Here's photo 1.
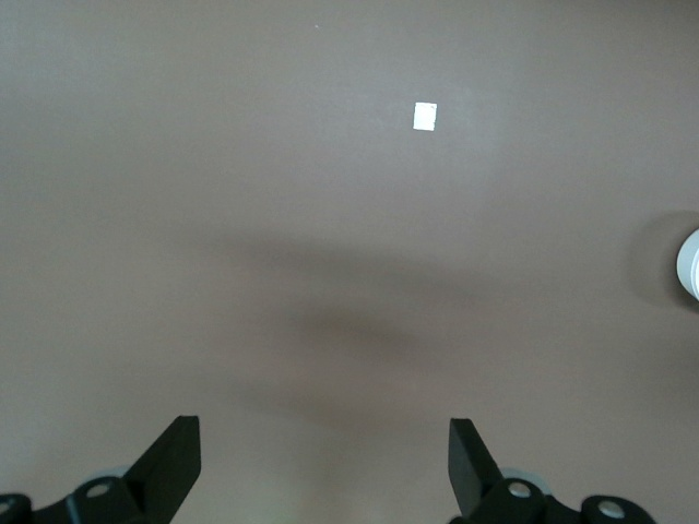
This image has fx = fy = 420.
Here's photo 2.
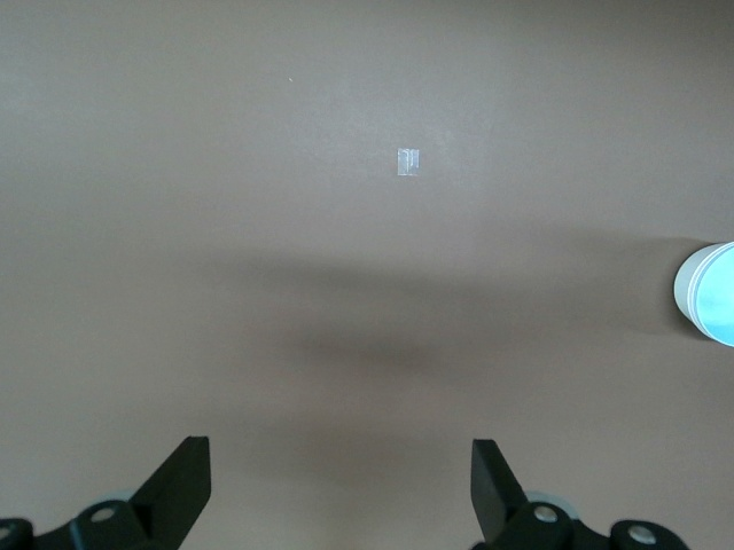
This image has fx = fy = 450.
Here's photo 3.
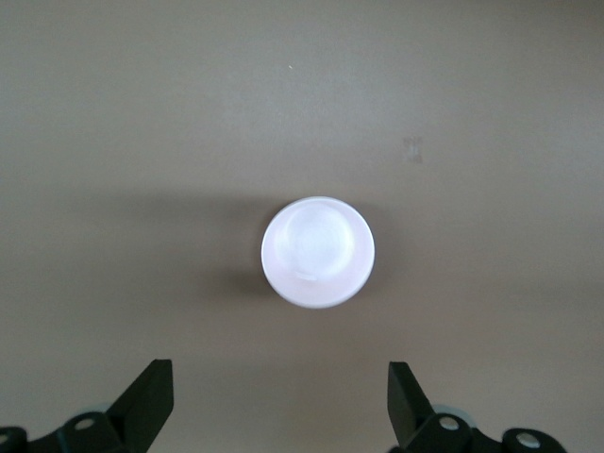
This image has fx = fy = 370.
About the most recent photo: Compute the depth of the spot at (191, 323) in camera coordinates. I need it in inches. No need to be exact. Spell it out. Seventeen inches
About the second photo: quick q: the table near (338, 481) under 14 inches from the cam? No
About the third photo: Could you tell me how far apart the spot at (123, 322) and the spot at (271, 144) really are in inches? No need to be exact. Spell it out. Eleven inches
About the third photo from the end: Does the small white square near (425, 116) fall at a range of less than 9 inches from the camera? No
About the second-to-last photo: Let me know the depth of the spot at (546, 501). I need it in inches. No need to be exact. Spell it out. Twenty-three inches
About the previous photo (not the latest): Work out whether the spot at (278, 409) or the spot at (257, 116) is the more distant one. The spot at (278, 409)
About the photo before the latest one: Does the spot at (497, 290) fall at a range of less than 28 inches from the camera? Yes
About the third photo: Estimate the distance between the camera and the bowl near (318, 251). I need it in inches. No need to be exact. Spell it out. Seventeen inches
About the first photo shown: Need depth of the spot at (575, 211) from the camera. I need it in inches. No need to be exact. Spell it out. Twenty inches
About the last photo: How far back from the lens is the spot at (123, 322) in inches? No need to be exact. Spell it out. Seventeen inches
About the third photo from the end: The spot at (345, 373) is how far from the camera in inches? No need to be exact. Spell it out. Twenty-three inches
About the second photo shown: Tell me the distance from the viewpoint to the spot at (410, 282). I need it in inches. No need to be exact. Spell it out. Twenty-one inches
